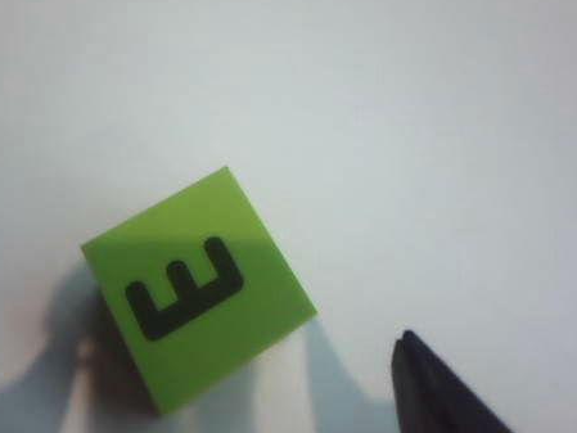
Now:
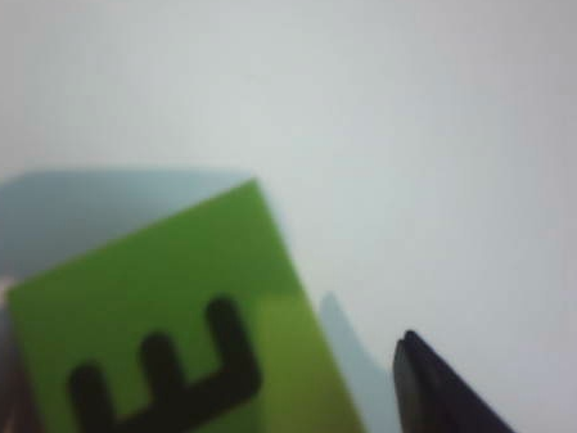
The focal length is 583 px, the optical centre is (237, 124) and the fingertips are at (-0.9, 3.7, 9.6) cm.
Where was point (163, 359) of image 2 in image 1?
[181, 275]
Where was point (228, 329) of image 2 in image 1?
[219, 254]
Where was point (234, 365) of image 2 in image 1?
[225, 275]
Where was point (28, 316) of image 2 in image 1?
[97, 258]
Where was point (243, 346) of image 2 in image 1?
[229, 262]
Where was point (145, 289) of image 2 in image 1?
[164, 238]
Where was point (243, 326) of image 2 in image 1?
[229, 252]
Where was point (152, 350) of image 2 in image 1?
[174, 270]
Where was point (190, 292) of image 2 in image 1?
[194, 235]
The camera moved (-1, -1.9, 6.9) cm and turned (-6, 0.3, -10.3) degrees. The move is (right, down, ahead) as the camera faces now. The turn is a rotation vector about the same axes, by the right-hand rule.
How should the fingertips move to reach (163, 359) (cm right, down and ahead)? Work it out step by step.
Same point in image 1: (181, 275)
Lens distortion: small
With the camera's turn undone = (181, 275) rotated by (6, -0.3, 10.3) degrees = (159, 199)
Disparity in y = 199 − 359 = -160 px
Pixels from centre = 199 − 124 = 75 px
Depth = (focal length × move down − pixels from centre × move ahead) ÷ disparity = (583 × (-1.9) − 75 × 6.9) ÷ (-160) = (-1107.7 − 517.5) ÷ (-160) = -1625.2 ÷ (-160) = 10.2 cm
Right of the camera = (x − centre x) × depth ÷ focal length = (163 − 237) × 10.2 ÷ 583 = -1.3 cm
Down from the camera = (y − centre y) × depth ÷ focal length = (359 − 124) × 10.2 ÷ 583 = 4.1 cm
From the fingertips = (right, down, depth) − fingertips = (-1.3, 4.1, 10.2) − (-0.9, 3.7, 9.6) = (-0.4, 0.4, 0.6) cm
Is that point where the fingertips would close? yes
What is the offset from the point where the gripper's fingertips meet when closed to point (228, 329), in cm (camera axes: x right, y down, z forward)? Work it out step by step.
Same point in image 1: (219, 254)
Lens distortion: small
With the camera's turn undone = (219, 254) rotated by (6, -0.3, 10.3) degrees = (199, 186)
Disparity in y = 186 − 329 = -143 px
Pixels from centre = 186 − 124 = 62 px
Depth = (focal length × move down − pixels from centre × move ahead) ÷ disparity = (583 × (-1.9) − 62 × 6.9) ÷ (-143) = (-1107.7 − 427.8) ÷ (-143) = -1535.5 ÷ (-143) = 10.7 cm
Right of the camera = (x − centre x) × depth ÷ focal length = (228 − 237) × 10.7 ÷ 583 = -0.2 cm
Down from the camera = (y − centre y) × depth ÷ focal length = (329 − 124) × 10.7 ÷ 583 = 3.8 cm
From the fingertips = (right, down, depth) − fingertips = (-0.2, 3.8, 10.7) − (-0.9, 3.7, 9.6) = (0.7, 0.1, 1.1) cm
Is that point where the fingertips would close? maybe
